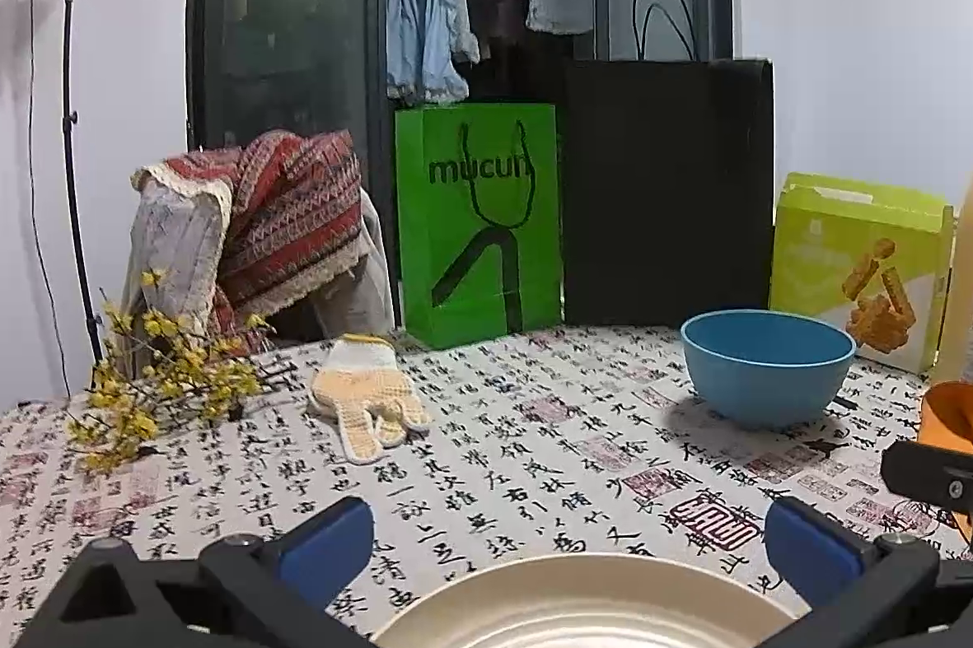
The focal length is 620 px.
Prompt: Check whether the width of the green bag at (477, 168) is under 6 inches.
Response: no

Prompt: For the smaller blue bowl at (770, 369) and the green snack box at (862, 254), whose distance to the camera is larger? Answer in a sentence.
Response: Looking at the smaller blue bowl at (770, 369) and the green snack box at (862, 254), the one further back is the green snack box.

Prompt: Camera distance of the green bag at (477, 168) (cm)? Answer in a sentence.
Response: In this image, the depth of the green bag at (477, 168) is roughly 66.6 centimeters.

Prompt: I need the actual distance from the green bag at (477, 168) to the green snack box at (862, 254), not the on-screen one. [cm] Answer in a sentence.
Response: Measured point to point, the green bag at (477, 168) and the green snack box at (862, 254) are 44.5 centimeters apart.

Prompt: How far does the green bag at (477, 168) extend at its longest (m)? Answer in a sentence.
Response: The true length of the green bag at (477, 168), not its pixel size, is 0.277 meters.

